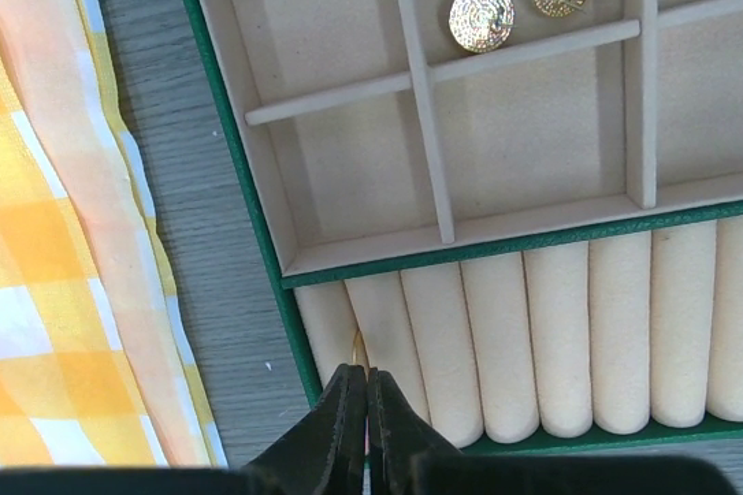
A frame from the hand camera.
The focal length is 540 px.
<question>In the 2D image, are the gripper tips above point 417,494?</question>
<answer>yes</answer>
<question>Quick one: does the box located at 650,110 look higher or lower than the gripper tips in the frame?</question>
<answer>higher</answer>
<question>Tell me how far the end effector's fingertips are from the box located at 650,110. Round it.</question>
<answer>10 cm</answer>
